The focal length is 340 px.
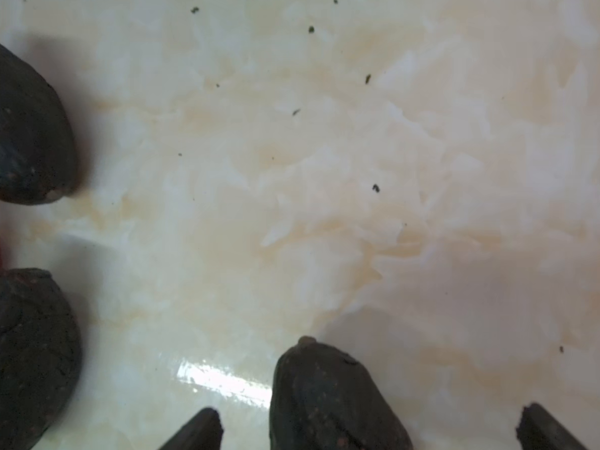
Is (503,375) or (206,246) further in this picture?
(206,246)

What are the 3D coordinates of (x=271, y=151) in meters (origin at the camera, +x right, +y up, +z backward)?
(-0.013, 0.035, -0.180)

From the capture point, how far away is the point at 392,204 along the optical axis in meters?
0.157

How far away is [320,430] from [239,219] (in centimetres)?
10.3

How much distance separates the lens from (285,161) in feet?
0.581

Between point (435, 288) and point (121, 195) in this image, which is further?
point (121, 195)

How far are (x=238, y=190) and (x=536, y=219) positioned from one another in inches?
5.68

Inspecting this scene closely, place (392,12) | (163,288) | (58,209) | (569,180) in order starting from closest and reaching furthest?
(569,180) < (392,12) < (163,288) < (58,209)

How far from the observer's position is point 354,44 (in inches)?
6.80

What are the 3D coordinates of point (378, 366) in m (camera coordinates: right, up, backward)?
(0.036, -0.061, -0.150)

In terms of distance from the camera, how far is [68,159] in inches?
7.80

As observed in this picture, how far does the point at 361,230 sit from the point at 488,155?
68 mm

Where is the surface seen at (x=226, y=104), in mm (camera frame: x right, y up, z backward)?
(-36, 59, -192)

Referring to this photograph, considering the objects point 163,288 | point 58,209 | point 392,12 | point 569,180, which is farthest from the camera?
point 58,209

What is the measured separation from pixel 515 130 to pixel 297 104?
108 millimetres

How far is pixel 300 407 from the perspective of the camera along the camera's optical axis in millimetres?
114

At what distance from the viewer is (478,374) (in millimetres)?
135

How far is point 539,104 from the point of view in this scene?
0.140m

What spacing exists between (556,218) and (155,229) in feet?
0.648

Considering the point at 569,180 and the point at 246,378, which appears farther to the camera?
the point at 246,378

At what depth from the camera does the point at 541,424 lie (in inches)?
2.81

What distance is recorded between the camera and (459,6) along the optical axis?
157 mm

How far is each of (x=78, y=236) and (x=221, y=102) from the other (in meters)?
0.103
